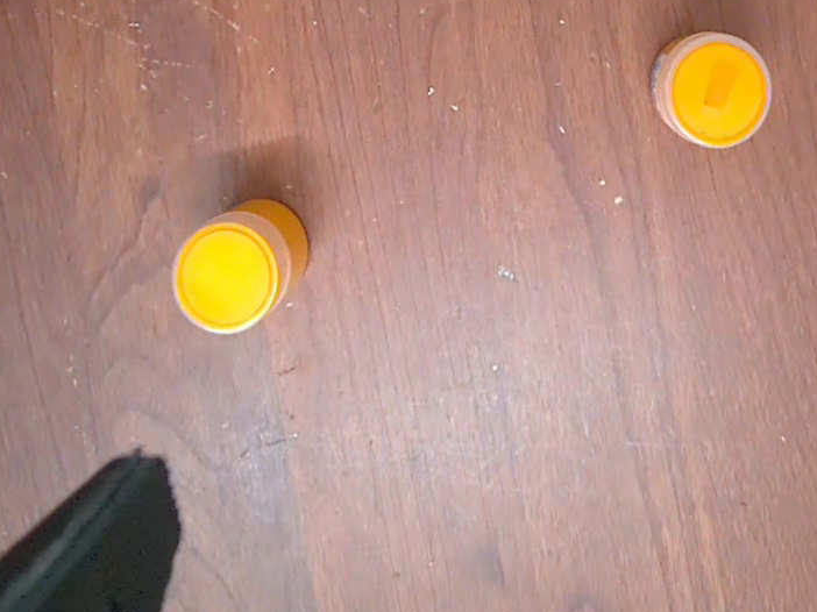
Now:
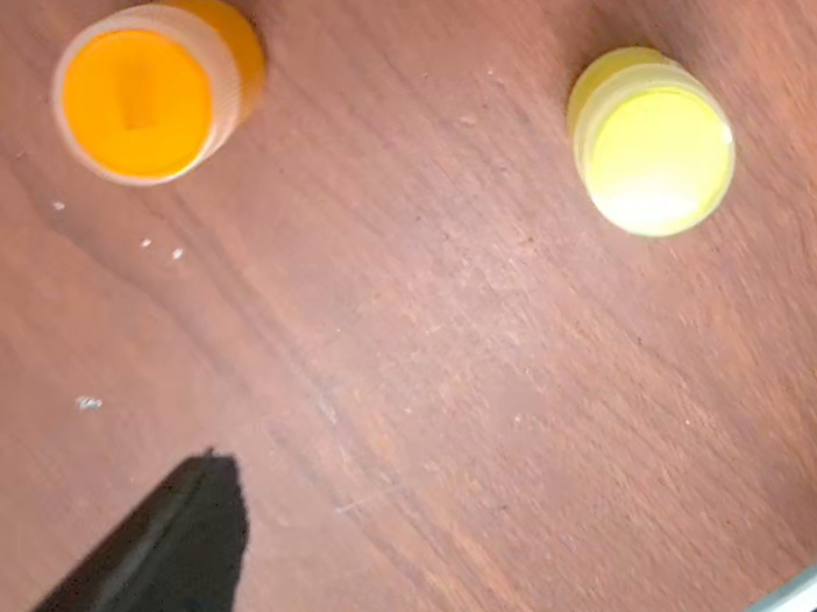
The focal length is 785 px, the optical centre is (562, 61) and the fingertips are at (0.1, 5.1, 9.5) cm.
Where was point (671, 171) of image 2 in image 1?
out of view
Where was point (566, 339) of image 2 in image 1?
out of view
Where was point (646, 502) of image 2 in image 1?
out of view
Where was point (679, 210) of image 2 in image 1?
out of view
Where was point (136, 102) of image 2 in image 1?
[717, 89]
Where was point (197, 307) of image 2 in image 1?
[611, 242]
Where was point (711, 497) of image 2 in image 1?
out of view
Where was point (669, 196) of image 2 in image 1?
out of view
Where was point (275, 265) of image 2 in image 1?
[675, 240]
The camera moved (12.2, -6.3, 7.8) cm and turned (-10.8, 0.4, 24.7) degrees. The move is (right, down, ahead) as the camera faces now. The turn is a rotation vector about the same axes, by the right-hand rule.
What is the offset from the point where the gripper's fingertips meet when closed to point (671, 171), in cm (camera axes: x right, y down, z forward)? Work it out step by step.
In image 1: out of view, so can't triangulate
Estimated depth: about 16.4 cm
Right of the camera: about 2.3 cm
Down from the camera: about 2.1 cm
Offset = (right, down, depth) - fingertips = (2.3, 2.1, 16.4) - (0.1, 5.1, 9.5) = (2.2, -3.0, 6.9) cm
If I closed now, would that point be between the fingertips? no
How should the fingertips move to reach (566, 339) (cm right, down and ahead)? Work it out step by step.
In image 1: out of view, so can't triangulate
Estimated depth: about 21.2 cm
Right of the camera: about 0.1 cm
Down from the camera: about 7.0 cm
Offset = (right, down, depth) - fingertips = (0.1, 7.0, 21.2) - (0.1, 5.1, 9.5) = (0.0, 1.9, 11.7) cm
If I closed now, would that point be between the fingertips? no
